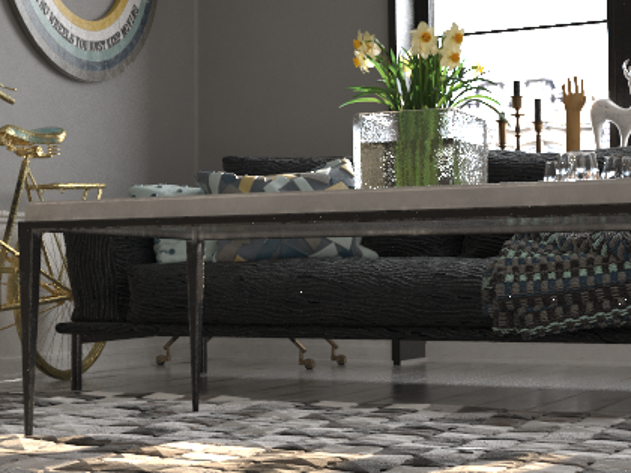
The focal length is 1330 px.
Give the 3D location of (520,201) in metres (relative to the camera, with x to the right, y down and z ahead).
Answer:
(0.35, -0.06, 2.30)

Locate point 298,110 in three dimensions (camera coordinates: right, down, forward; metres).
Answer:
(-0.08, -0.55, 5.75)

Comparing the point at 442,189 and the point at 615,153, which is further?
the point at 615,153

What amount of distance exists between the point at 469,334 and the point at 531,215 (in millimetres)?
1395

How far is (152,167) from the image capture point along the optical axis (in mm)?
5618

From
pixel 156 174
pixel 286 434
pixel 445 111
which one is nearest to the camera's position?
pixel 445 111

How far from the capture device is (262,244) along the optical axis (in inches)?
163

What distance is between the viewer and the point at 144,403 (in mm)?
3503

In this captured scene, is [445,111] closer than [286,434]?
Yes

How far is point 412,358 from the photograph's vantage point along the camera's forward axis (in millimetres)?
5619

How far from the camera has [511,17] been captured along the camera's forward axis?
123ft

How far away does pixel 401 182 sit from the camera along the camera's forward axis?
8.78ft

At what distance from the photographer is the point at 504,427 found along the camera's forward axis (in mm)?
3029

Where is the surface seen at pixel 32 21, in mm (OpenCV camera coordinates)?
(-1037, -787, 4800)

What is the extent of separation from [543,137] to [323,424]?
34577mm

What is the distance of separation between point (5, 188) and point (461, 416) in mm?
2158

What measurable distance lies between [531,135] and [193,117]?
31887 millimetres

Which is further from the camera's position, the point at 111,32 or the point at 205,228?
the point at 111,32

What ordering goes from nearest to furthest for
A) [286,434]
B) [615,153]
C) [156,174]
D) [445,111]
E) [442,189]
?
[442,189] → [445,111] → [286,434] → [615,153] → [156,174]

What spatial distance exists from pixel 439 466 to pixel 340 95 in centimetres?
349

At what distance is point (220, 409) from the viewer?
11.1 feet

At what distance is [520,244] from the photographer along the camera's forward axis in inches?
147

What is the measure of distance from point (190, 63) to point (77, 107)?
926mm
